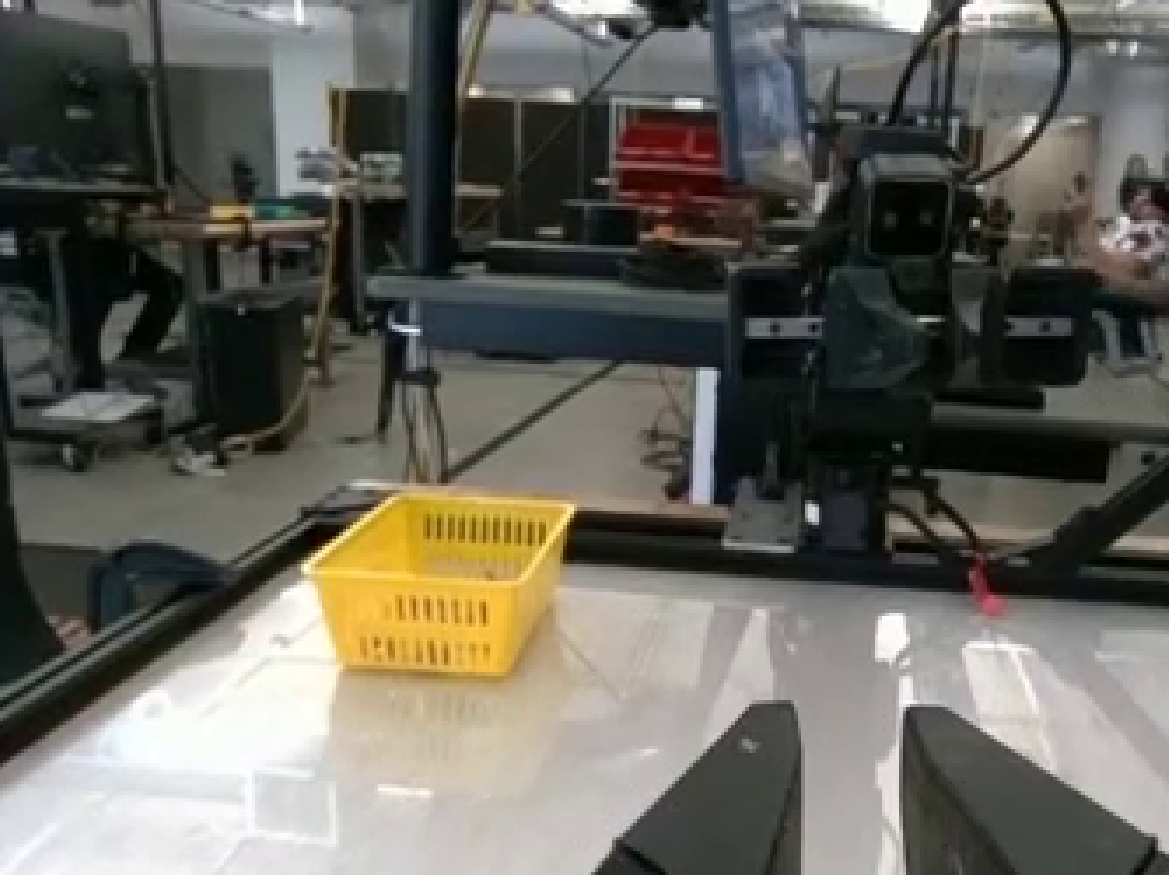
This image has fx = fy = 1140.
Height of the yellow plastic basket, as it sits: 0.056 m
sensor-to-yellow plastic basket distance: 0.585 m
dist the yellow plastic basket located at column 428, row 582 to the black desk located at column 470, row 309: 0.693 m
